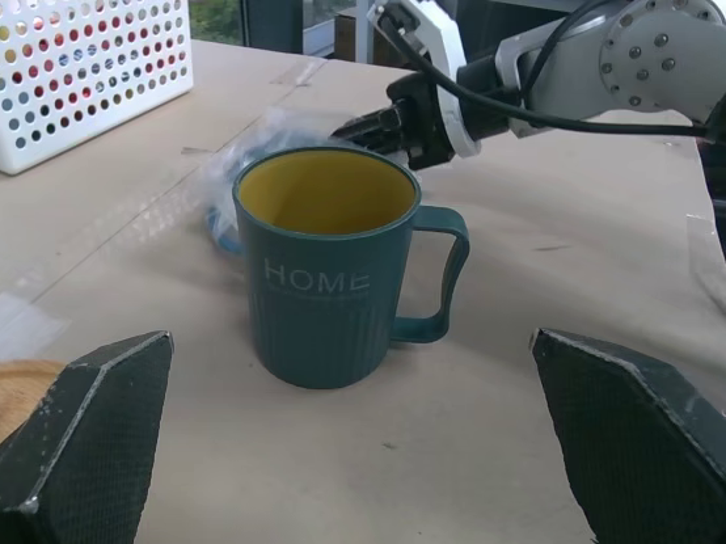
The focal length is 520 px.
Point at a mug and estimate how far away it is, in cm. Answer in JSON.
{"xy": [328, 215], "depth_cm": 26.6}
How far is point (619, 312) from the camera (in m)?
0.296
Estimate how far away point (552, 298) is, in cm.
30.5
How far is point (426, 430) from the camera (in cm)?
23.6
